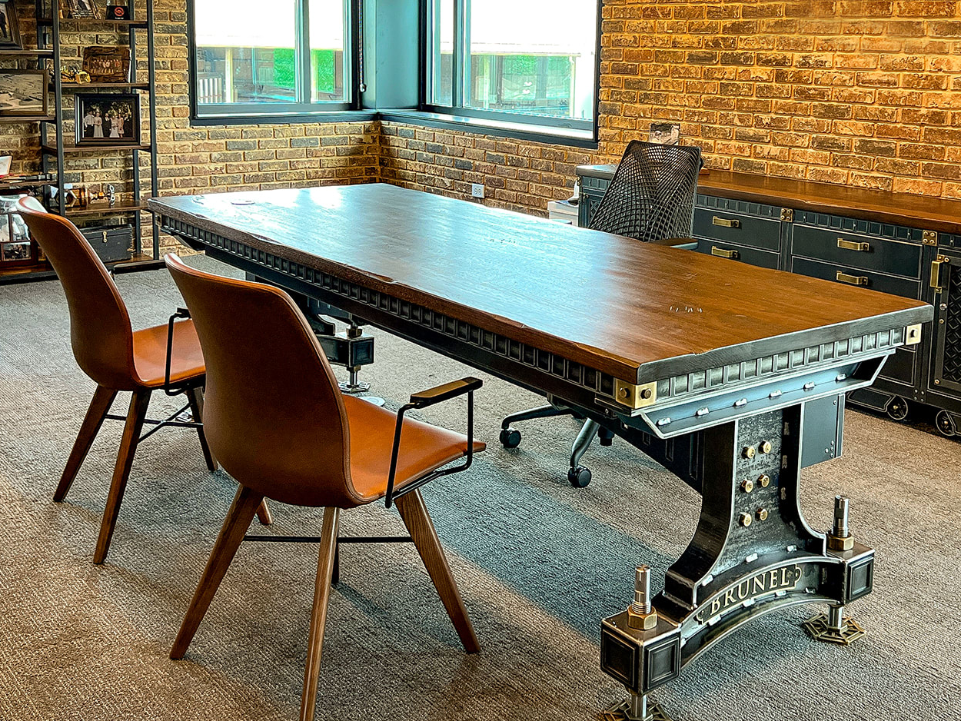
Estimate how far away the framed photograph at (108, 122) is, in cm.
697.5
